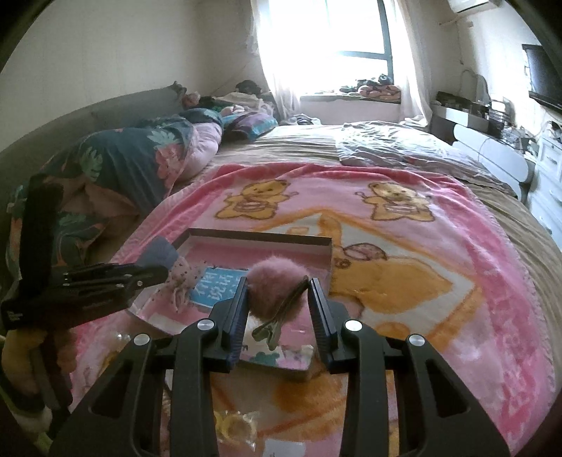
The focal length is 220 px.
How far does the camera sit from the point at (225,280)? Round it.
34 centimeters
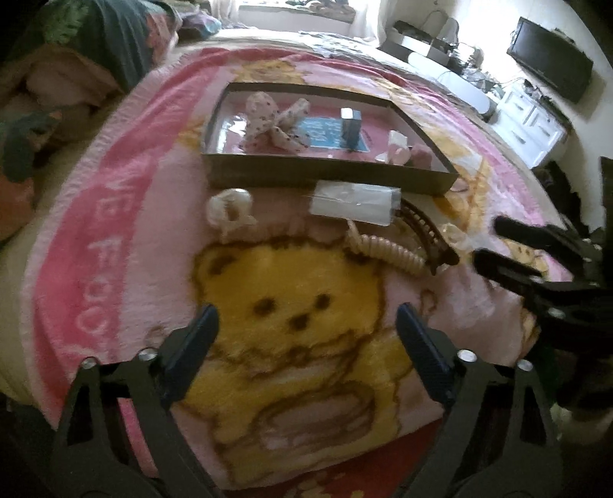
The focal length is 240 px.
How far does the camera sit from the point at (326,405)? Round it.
13 centimeters
